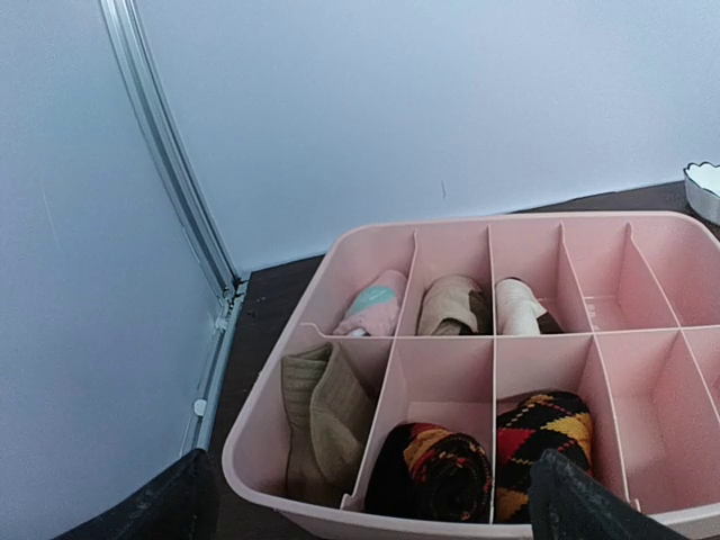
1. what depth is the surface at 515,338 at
200 mm
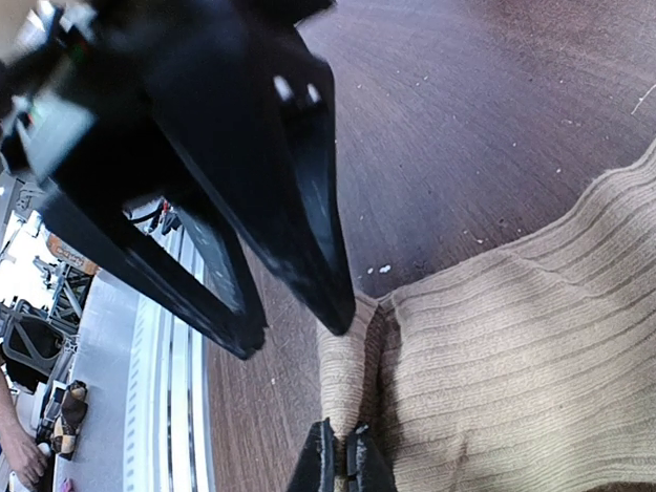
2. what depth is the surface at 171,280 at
87 mm
